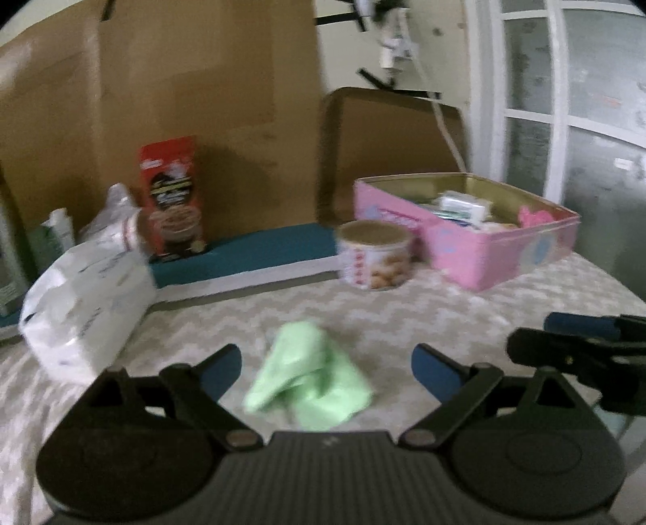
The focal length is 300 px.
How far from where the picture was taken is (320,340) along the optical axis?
0.727 ft

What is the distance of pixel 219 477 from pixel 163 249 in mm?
449

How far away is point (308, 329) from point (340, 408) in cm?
6.8

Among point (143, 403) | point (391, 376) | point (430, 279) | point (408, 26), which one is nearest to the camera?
point (143, 403)

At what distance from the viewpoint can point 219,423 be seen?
63mm

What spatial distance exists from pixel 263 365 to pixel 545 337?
7.29 inches

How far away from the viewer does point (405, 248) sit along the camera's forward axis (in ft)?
1.038

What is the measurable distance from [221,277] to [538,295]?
395 mm

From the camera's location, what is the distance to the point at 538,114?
482mm

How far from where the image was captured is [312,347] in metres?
0.213

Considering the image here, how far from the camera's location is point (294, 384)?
193mm

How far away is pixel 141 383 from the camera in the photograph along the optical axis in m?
0.079

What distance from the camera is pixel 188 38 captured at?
35.1cm

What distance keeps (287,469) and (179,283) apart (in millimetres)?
359

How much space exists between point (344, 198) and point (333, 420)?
0.480 metres

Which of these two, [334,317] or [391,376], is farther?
[334,317]

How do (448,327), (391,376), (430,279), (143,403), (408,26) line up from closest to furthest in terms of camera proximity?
(143,403) → (391,376) → (448,327) → (430,279) → (408,26)

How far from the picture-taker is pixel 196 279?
361mm

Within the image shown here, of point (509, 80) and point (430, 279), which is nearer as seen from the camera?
point (430, 279)

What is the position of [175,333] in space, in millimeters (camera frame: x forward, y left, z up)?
(264, 154, -56)

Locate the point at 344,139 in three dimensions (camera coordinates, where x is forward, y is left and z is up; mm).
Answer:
(539, -26, 267)

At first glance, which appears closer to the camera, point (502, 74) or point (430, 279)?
point (430, 279)

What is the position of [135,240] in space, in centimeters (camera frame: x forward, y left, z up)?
(38.8, 30.0, 5.6)
